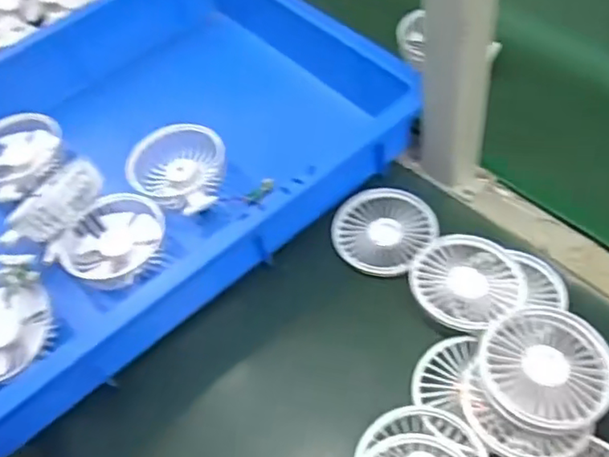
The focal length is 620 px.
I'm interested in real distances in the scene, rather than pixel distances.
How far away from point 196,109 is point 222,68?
2.74 inches

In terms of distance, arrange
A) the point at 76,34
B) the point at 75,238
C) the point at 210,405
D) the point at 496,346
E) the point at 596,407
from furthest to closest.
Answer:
the point at 76,34 > the point at 75,238 > the point at 210,405 > the point at 496,346 > the point at 596,407

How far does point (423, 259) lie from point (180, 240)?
0.22 meters

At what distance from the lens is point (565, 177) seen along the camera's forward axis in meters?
0.72

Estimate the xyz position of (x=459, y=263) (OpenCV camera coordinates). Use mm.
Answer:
(127, 28, 498)

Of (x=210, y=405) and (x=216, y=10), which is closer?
(x=210, y=405)

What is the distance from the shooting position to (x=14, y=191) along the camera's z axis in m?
0.60

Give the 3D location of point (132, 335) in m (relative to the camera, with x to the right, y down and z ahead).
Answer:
(-0.132, 0.082, 0.480)

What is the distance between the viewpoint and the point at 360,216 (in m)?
0.55

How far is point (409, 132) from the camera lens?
57.5 centimetres

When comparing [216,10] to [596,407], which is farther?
[216,10]

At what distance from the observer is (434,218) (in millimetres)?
541

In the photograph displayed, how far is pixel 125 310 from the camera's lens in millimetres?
460

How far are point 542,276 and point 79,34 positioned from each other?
1.769 ft

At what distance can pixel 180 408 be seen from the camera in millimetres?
497

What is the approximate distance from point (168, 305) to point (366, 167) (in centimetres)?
21.0

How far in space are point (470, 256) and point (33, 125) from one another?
1.476 ft

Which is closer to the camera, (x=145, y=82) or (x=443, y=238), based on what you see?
(x=443, y=238)

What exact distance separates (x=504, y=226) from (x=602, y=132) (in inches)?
10.06

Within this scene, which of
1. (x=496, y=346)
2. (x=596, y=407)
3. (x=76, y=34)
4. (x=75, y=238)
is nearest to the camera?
(x=596, y=407)

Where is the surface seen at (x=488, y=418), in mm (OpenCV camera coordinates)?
(128, 132, 423)

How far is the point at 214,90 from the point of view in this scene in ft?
2.58

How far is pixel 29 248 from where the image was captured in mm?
547
